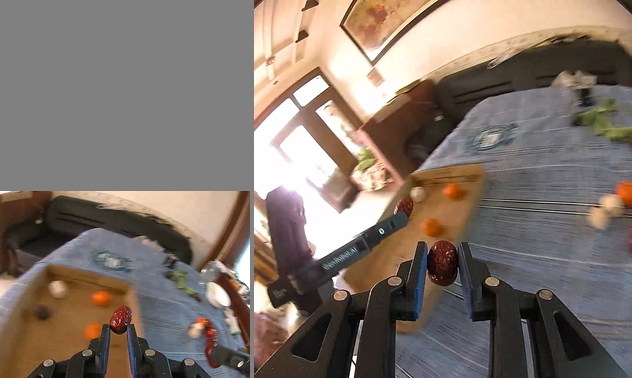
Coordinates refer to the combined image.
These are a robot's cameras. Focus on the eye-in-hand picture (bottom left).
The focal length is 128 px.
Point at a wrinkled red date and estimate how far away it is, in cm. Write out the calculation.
Location: (121, 318)
Opposite edges: (112, 315), (130, 324)
Apparent size = √((130 − 112)² + (324 − 315)²) = 20 px
Real size ≈ 2.0 cm
Depth = focal length × real size / apparent size = 128 × 2.0 / 20 = 12.8 cm
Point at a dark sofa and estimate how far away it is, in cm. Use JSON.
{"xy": [98, 221], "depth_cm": 119.8}
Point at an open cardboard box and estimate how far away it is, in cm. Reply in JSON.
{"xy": [69, 321], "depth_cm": 21.4}
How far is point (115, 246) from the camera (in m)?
0.539
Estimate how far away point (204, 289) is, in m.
0.564
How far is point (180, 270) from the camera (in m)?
0.580
